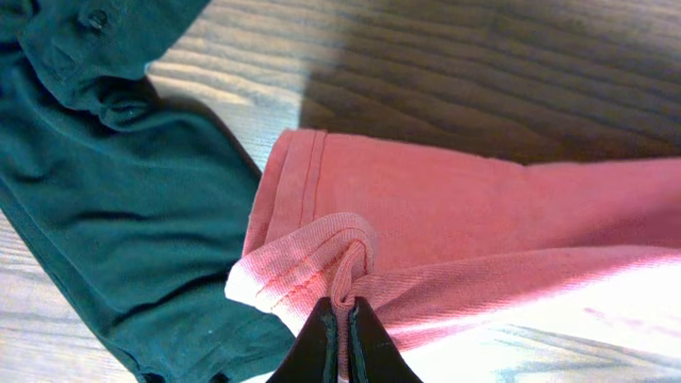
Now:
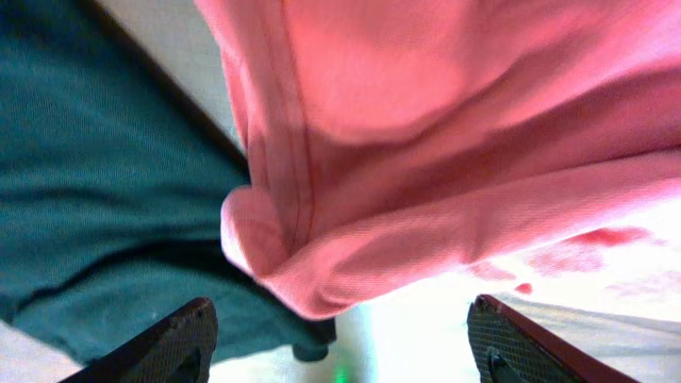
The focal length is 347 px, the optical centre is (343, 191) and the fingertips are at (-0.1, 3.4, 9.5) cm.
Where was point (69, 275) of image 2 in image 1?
[166, 293]
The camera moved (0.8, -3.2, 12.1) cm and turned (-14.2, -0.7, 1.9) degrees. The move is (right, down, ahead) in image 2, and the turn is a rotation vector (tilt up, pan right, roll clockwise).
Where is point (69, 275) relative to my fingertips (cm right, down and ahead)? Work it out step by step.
Same point in image 1: (166, 293)
Lens distortion: small
Without the rotation = (166, 293) rotated by (14.2, 0.7, -1.9) degrees = (180, 209)
Disparity in x = 180 - 69 = 111 px
Pixels from centre = 180 - 343 = -163 px
Depth = (focal length * move right - pixels from centre * move ahead) / disparity = (347 * 0.8 - (-163) * 12.1) / 111 = (277.6 - (-1972.3)) / 111 = 2249.9 / 111 = 20.3 cm
Right of the camera ~ -16.3 cm
Down from the camera ~ 4.9 cm
From the fingertips = (right, down, depth) - fingertips = (-16.3, 4.9, 20.3) - (-0.1, 3.4, 9.5) = (-16.2, 1.5, 10.8) cm
Between the fingers? no
